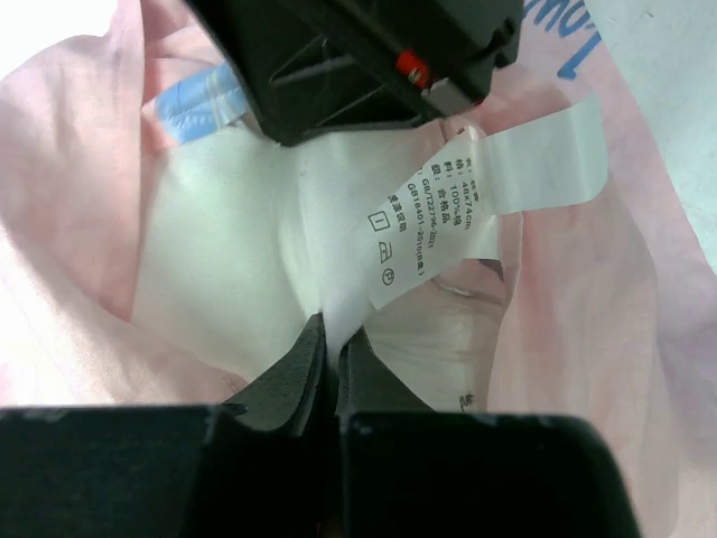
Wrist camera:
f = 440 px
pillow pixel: x=224, y=258
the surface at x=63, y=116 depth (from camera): 18.2 centimeters
